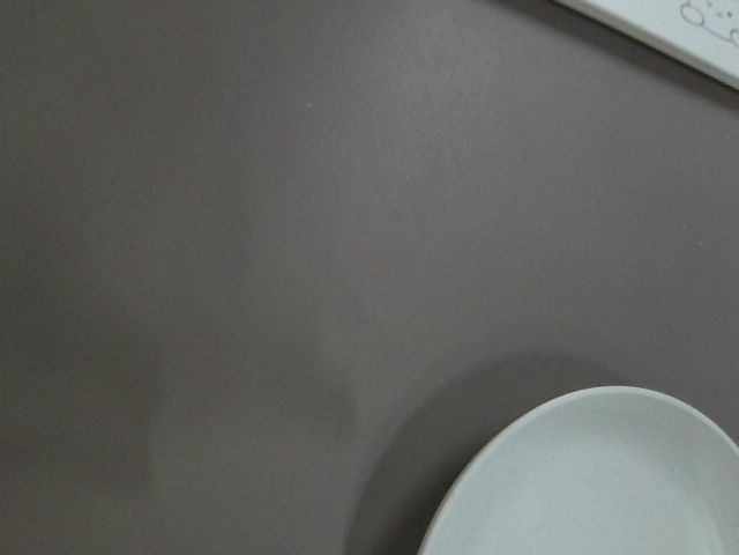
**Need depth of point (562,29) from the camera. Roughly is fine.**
About 29 cm

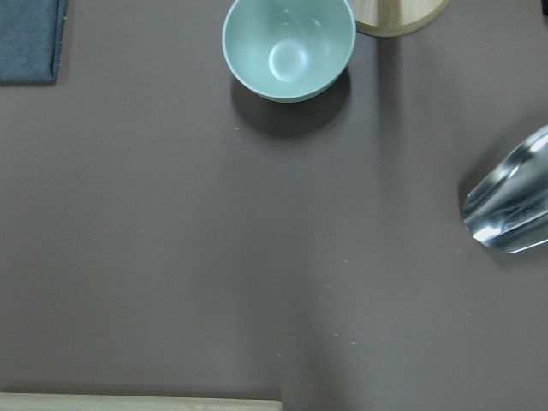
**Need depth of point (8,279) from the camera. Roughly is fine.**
About 47 cm

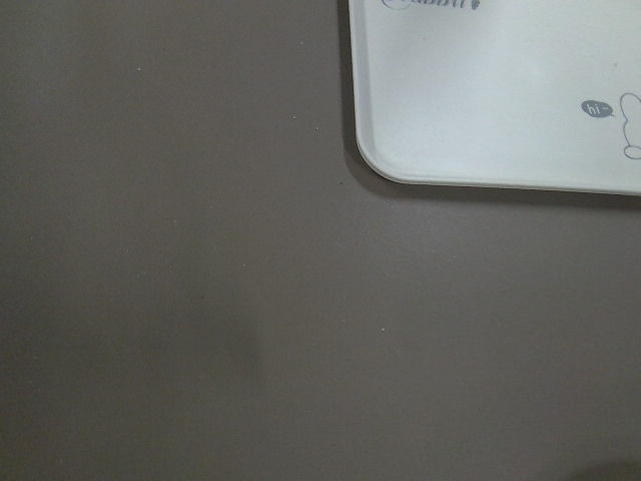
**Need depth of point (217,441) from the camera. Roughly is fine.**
About 25 cm

